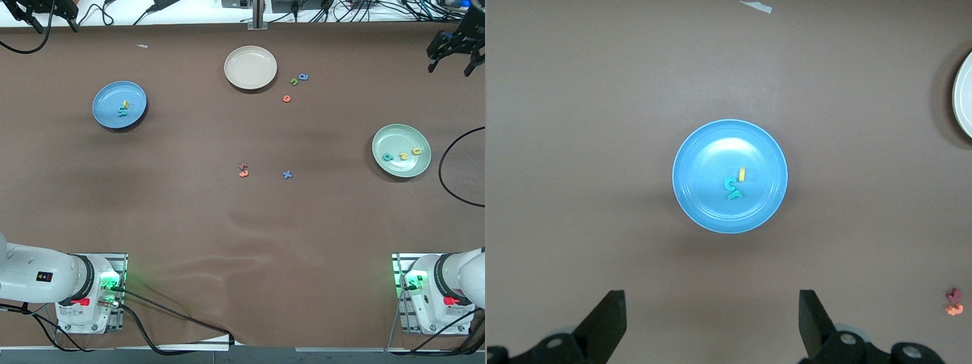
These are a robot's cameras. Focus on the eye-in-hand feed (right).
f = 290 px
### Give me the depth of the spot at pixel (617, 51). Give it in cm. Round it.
49 centimeters

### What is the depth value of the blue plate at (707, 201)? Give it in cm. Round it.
52 centimeters

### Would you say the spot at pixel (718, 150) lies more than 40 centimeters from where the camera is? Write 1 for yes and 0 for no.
1

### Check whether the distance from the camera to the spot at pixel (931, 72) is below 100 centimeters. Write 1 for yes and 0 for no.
1

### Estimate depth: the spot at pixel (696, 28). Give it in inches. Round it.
19 inches

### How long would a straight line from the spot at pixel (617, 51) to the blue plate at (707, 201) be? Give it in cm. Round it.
29 centimeters

